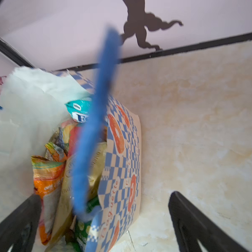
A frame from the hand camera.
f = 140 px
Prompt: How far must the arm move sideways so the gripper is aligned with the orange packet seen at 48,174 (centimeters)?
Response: 10.3 cm left.

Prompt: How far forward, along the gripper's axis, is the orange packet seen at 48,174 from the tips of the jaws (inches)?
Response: Looks like 4.8 in.

